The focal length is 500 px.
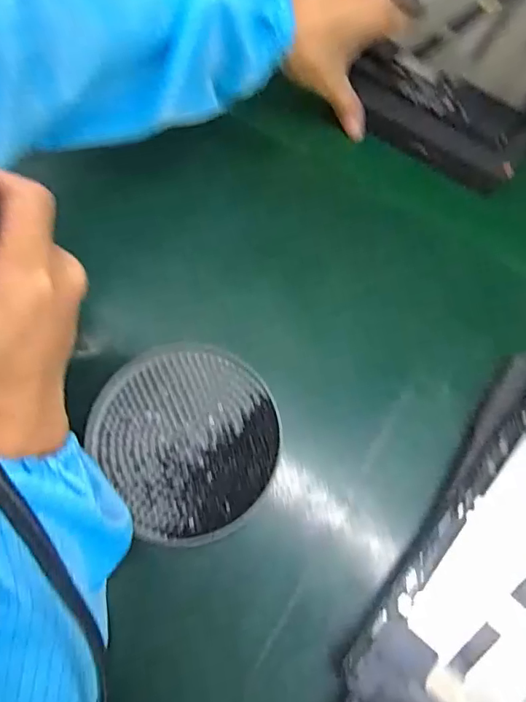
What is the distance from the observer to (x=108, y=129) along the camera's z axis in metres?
0.32

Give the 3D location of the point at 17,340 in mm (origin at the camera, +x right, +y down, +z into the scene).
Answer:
(-99, -4, 206)

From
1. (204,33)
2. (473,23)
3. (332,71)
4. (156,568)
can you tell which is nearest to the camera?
(204,33)

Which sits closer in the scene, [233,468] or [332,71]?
[233,468]

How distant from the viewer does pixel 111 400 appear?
1.051 ft

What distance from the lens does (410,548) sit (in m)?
0.30

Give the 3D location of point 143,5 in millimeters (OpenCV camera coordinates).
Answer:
(-65, -187, 267)

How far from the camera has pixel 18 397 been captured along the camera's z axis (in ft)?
0.71

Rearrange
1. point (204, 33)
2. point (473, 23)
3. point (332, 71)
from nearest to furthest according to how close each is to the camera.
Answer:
point (204, 33) < point (332, 71) < point (473, 23)

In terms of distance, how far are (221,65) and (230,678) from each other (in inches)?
13.85

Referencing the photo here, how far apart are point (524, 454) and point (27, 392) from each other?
283 mm

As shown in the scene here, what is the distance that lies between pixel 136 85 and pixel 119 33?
29mm

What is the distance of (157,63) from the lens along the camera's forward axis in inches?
11.27

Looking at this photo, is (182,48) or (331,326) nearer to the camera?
(182,48)

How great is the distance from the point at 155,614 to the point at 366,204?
0.36 meters

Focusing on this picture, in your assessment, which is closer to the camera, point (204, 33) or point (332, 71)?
point (204, 33)

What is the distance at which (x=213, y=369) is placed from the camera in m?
0.33

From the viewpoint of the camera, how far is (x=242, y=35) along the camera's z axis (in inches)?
11.30

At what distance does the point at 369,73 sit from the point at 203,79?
162 mm

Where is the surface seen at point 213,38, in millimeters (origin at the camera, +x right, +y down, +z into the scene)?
(-28, -179, 283)

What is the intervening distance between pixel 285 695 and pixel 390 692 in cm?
5.8

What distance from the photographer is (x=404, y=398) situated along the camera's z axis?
0.33 meters

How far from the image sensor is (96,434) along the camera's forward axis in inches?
12.43
